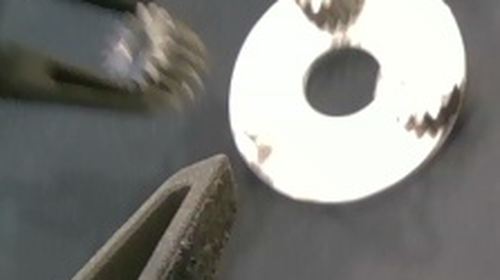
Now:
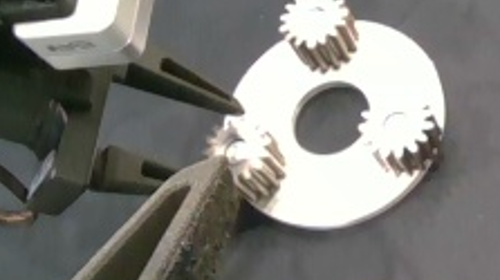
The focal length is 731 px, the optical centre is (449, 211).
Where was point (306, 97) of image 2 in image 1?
[315, 61]
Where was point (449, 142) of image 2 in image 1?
[471, 98]
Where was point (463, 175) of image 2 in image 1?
[484, 138]
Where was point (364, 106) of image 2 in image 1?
[377, 70]
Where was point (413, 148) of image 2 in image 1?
[434, 114]
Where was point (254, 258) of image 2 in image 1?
[261, 232]
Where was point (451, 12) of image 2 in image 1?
out of view
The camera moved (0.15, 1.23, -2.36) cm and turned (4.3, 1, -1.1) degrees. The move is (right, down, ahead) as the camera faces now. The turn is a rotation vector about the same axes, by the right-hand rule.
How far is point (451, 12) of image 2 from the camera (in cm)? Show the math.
In image 1: out of view, so can't triangulate
Estimated depth ~ 46.0 cm
